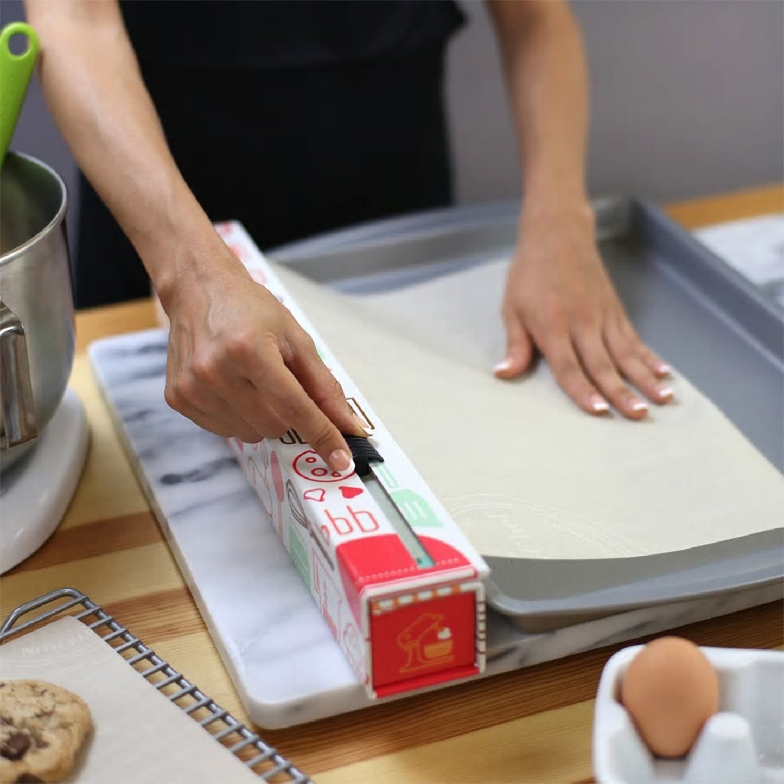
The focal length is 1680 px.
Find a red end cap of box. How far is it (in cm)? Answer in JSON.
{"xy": [424, 642], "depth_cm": 85.3}
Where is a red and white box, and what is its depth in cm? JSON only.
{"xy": [365, 543], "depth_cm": 85.5}
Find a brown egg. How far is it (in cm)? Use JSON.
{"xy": [670, 694], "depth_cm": 78.9}
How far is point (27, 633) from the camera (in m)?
0.92
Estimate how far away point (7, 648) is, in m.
0.90
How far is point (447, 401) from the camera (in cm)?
107.7
